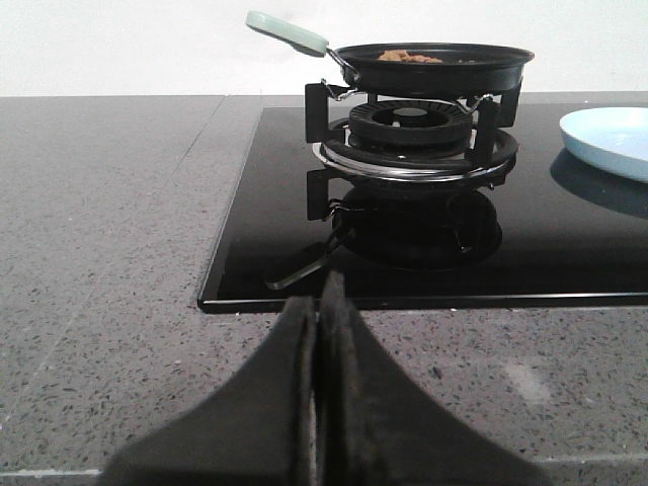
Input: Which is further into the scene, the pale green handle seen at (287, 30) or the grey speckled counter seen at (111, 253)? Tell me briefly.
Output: The pale green handle is the farther one.
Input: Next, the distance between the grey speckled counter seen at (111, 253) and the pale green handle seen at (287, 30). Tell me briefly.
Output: Approximately 0.199 metres.
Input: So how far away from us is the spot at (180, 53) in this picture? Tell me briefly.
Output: I'd say 0.677 metres.
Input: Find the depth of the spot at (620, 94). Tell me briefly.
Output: 0.698 metres from the camera.
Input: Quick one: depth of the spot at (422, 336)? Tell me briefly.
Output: Depth: 0.227 metres.
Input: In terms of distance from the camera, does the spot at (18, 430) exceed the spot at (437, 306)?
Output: No
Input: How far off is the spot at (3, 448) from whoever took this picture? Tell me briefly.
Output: Its depth is about 0.175 metres.
